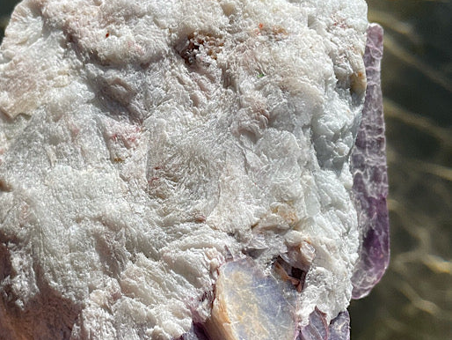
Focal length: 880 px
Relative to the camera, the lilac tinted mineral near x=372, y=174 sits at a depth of 25.2 cm.
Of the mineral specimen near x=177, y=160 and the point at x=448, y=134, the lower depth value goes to the mineral specimen near x=177, y=160.
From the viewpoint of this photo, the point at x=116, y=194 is 21.6 cm away.
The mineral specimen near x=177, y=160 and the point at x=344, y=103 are 4.5 cm apart.
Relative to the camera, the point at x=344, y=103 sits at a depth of 22.0 cm.
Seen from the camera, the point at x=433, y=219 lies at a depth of 35.2 cm.
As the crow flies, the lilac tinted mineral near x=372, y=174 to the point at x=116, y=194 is 8.0 cm.
